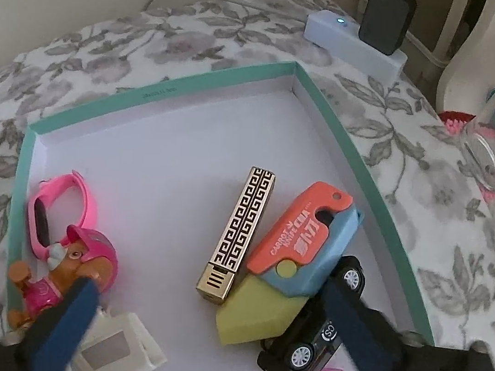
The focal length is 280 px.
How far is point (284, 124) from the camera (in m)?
0.207
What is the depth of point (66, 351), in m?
0.074
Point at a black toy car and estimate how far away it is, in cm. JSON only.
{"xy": [315, 342], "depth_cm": 10.8}
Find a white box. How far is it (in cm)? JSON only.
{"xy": [112, 356], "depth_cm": 11.5}
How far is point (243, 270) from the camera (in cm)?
14.3
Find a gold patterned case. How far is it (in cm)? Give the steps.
Location: (241, 234)
Edges: (224, 228), (251, 240)
Size in the image = √((251 − 224)² + (240 − 228)²) = 30 px
Real size ≈ 1.5 cm
Distance from the camera = focal length × real size / size in the image = 280 × 1.5 / 30 = 14.0 cm
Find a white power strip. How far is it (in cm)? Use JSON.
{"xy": [356, 46], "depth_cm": 22.9}
